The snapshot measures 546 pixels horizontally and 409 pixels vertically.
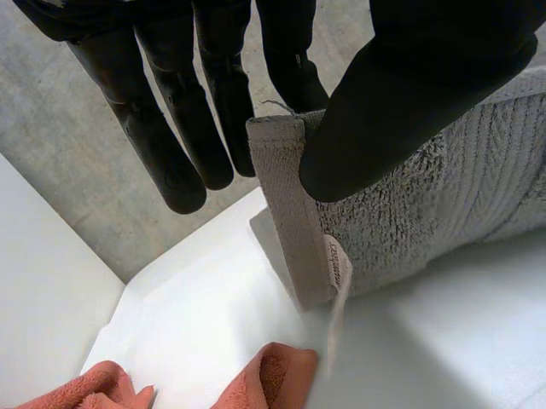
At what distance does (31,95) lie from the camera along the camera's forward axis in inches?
20.43

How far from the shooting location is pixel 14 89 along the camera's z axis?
1.681 feet

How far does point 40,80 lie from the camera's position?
0.514 meters
